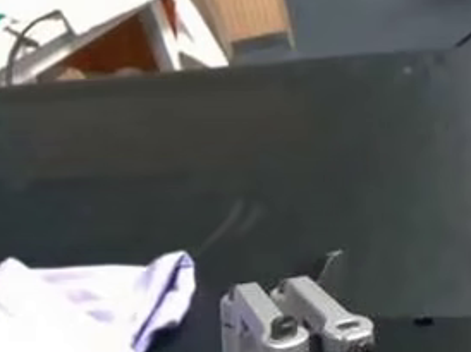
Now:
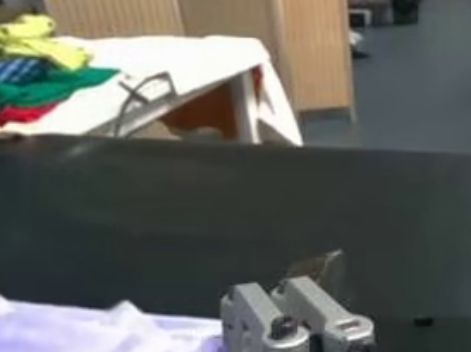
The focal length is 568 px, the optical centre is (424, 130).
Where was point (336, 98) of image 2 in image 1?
[270, 24]
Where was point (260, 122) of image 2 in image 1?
[182, 55]
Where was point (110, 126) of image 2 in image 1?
[0, 76]
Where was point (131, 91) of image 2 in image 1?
[19, 36]
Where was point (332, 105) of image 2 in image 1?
[267, 31]
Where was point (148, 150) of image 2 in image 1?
[41, 94]
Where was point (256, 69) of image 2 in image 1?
out of view
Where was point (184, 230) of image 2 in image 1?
[80, 173]
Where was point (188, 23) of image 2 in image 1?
out of view
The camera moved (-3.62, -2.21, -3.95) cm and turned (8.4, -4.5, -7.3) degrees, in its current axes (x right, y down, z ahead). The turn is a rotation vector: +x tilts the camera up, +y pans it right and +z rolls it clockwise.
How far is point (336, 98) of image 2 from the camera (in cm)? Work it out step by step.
Same point in image 1: (270, 24)
Lens distortion: small
Corrected for the turn = (270, 24) rotated by (-8.4, 4.5, 7.3) degrees = (328, 94)
Shift in x = 328 - 336 = -8 px, too small to triangulate
Estimated depth ≈ 291.2 cm
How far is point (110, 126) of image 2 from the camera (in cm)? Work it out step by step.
Same point in image 1: (0, 76)
Lens distortion: too large to triangulate
Estimated depth ≈ 91.8 cm
